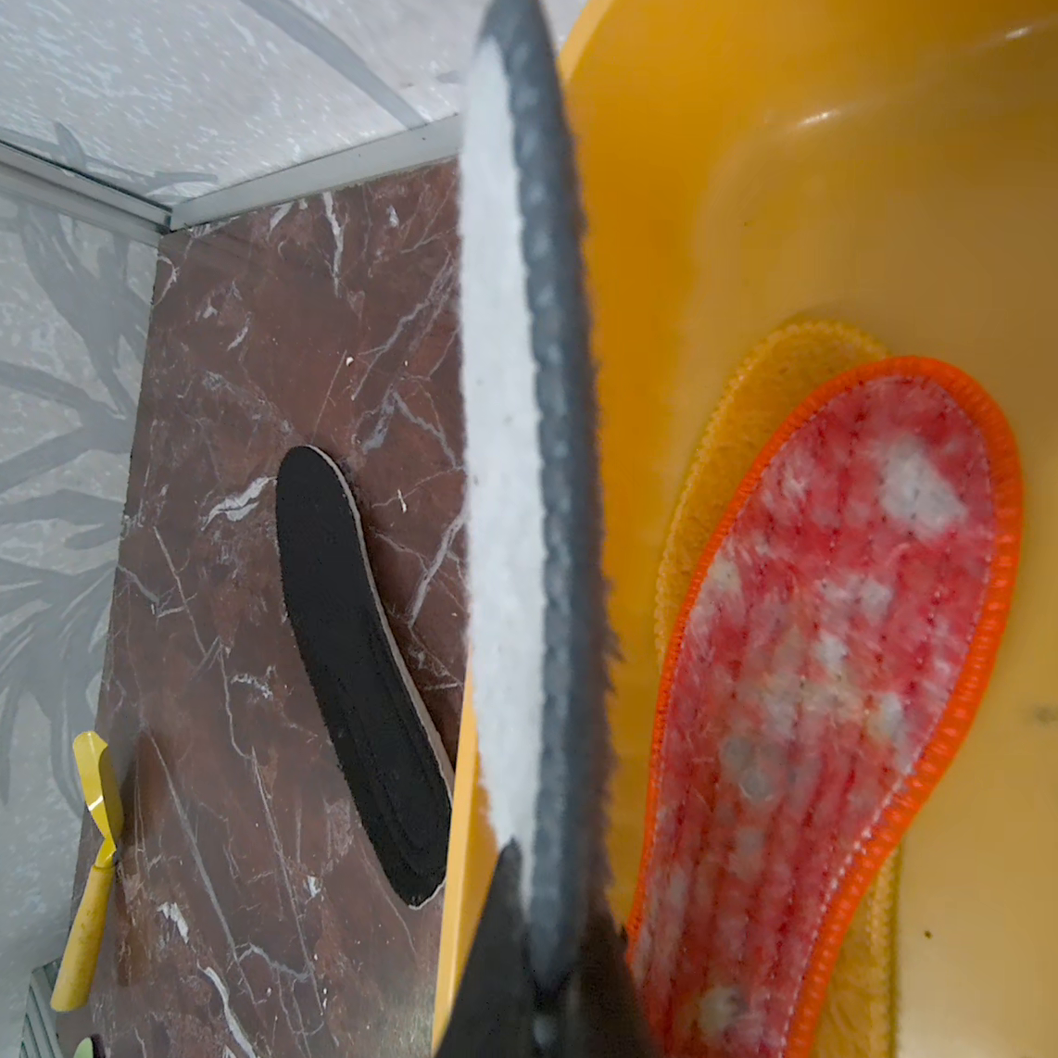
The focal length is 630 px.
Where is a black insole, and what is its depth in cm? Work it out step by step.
Location: (377, 723)
Edges: (283, 457), (438, 887)
Apparent size = √((438 - 283)² + (887 - 457)²) = 457 px
Physical size ≈ 23.5 cm
Depth = focal length · physical size / apparent size = 630 · 23.5 / 457 = 32.4 cm
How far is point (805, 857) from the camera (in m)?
0.157
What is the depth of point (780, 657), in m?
0.166
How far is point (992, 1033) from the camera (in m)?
0.145
